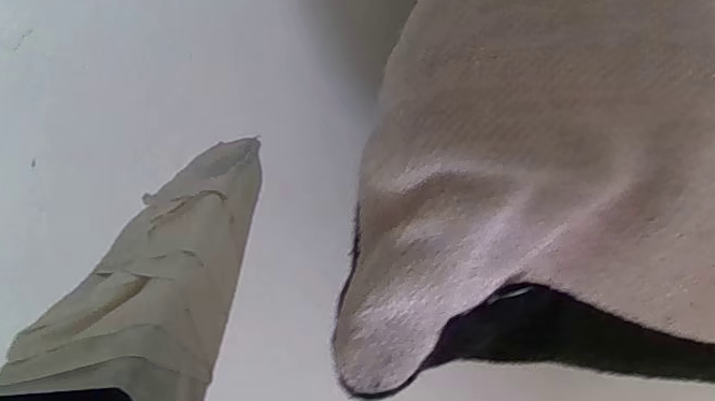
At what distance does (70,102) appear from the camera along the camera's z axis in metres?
0.248

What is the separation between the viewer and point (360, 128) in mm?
262

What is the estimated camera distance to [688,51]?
0.161m

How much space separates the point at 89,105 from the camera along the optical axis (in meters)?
0.251

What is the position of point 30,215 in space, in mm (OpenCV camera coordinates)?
(-106, 5, 242)

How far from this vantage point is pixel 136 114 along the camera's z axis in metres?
0.254

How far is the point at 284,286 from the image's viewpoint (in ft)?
0.833

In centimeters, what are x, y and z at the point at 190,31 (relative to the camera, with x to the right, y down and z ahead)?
(-5.9, -6.1, 26.0)

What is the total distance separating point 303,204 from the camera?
257 mm

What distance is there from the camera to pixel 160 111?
25.5 centimetres

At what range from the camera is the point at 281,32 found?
264mm
